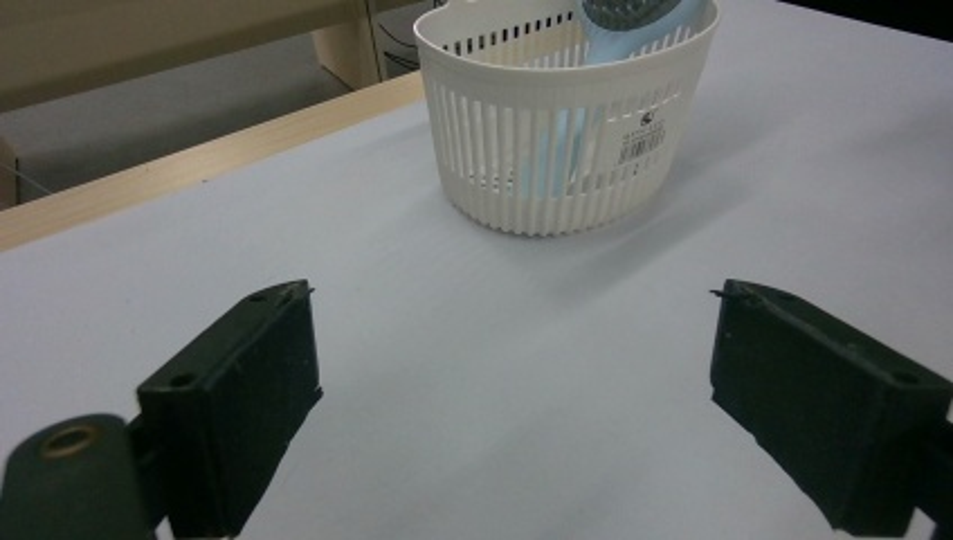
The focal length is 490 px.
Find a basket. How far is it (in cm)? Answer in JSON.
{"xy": [563, 136], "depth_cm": 22.7}
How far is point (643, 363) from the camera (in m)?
0.223
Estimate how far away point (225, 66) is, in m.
2.199
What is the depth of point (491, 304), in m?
0.251
